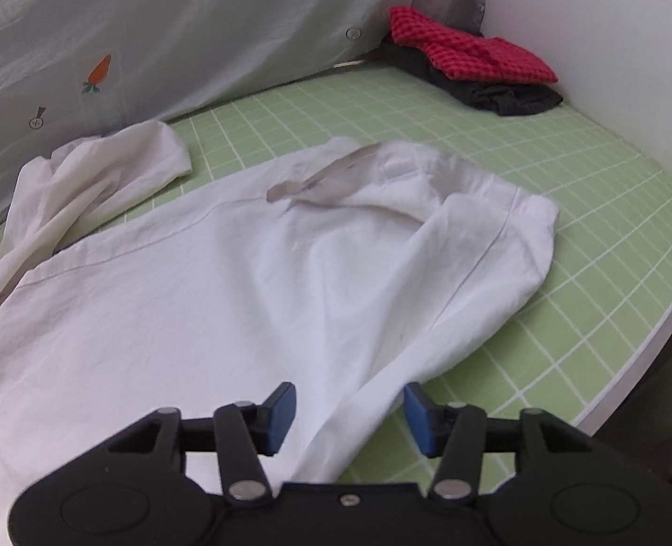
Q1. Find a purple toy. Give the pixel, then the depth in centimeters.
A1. This photo doesn't show any purple toy.

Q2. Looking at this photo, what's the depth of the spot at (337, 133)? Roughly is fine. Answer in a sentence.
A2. Along the camera's viewing axis, the spot at (337, 133) is 42 centimeters out.

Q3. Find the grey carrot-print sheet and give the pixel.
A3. (157, 47)

